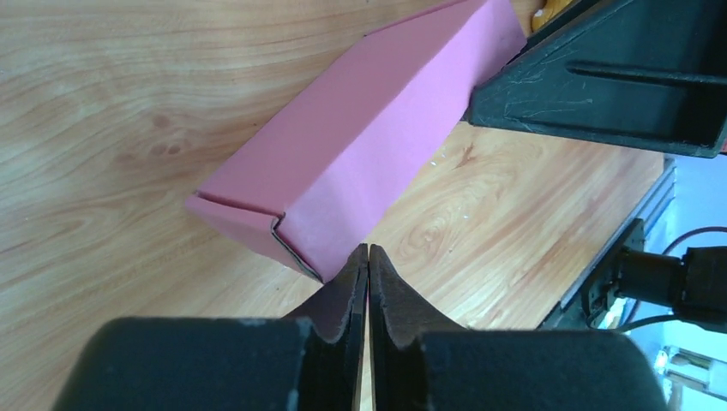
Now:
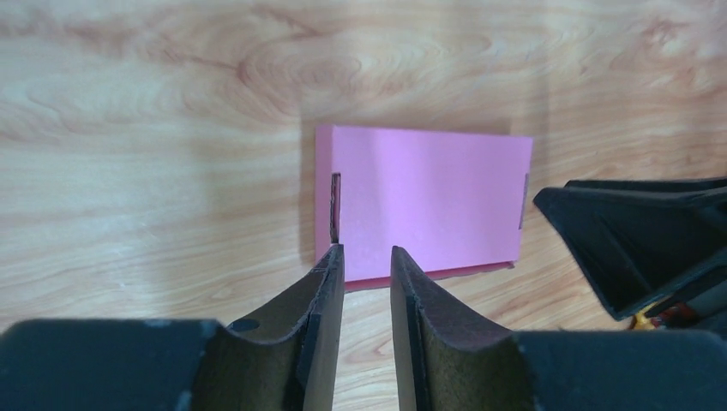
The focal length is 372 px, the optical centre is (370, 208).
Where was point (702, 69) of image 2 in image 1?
out of view
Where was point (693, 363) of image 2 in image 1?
on the gripper
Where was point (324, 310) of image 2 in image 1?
on the gripper
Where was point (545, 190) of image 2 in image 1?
moved
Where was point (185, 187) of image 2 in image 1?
out of view
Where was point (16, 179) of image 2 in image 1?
out of view
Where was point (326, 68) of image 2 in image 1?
out of view
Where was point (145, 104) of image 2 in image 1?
out of view
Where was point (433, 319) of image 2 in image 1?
on the gripper
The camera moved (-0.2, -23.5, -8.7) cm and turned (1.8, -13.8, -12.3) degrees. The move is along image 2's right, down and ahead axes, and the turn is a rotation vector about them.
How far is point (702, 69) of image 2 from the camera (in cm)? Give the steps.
Match in image 1: out of view, so can't triangulate
Depth by eye ≈ 31.9 cm
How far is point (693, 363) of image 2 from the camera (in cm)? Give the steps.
Match in image 1: it moves with the camera, so can't triangulate
Depth by eye ≈ 3.2 cm
